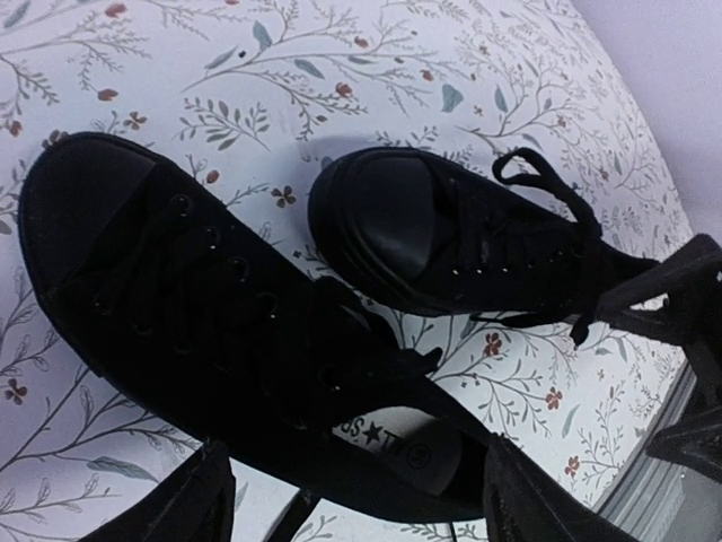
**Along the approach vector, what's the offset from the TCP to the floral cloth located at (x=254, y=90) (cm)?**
16.4 centimeters.

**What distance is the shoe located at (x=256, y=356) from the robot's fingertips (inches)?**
2.1 inches.

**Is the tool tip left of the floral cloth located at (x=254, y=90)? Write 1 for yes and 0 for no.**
0

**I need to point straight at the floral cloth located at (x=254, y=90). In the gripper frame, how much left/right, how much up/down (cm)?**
6.1 centimeters to the left, then 9.1 centimeters up.

